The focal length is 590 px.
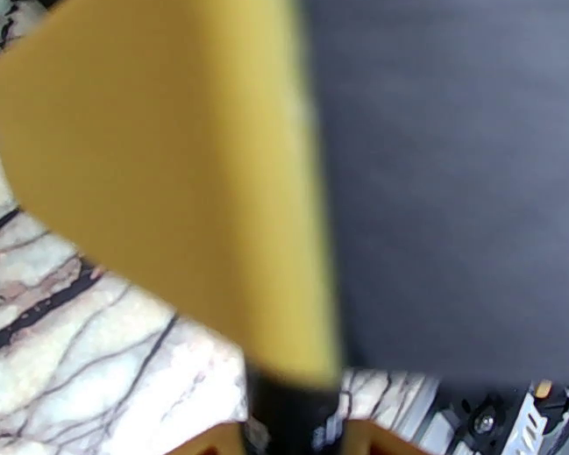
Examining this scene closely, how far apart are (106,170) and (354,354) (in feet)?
0.080

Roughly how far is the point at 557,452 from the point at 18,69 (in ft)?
1.457

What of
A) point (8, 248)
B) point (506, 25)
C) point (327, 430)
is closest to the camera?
point (506, 25)

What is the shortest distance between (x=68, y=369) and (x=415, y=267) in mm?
194

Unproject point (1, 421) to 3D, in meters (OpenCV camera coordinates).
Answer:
(-0.101, 0.072, 0.183)

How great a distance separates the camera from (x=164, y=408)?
0.223 metres

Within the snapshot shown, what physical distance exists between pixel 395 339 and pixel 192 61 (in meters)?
0.025

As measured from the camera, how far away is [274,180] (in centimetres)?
3.6

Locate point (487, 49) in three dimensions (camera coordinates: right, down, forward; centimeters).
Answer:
(1.2, -1.1, 3.3)

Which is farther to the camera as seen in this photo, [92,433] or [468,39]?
[92,433]

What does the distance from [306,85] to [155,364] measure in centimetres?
20.9

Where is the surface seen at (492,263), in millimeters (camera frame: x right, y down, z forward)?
(15, 3, 40)

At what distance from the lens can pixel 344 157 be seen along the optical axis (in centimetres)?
3.6

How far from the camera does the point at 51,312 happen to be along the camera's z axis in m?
0.205

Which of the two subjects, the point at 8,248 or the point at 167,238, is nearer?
the point at 167,238

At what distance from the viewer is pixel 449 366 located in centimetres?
4.5

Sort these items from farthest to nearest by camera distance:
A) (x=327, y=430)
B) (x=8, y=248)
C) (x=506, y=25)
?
(x=8, y=248)
(x=327, y=430)
(x=506, y=25)

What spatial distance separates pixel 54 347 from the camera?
203 millimetres

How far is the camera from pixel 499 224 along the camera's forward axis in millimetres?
38

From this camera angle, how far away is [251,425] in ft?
0.270

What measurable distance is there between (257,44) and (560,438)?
44.6cm

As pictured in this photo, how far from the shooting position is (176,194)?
41mm

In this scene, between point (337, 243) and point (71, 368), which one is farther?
point (71, 368)
